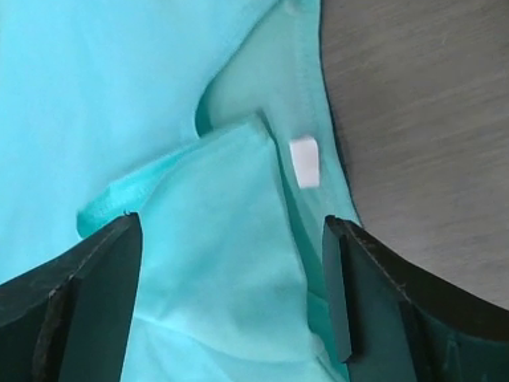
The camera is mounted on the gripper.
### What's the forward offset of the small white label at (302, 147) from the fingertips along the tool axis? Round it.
4 inches

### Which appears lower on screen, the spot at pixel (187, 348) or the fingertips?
the spot at pixel (187, 348)

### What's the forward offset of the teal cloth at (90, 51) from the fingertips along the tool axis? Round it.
8 inches

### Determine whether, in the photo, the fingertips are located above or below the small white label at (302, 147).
below

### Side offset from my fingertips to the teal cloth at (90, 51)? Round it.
left: 4 inches

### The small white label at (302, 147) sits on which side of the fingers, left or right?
right

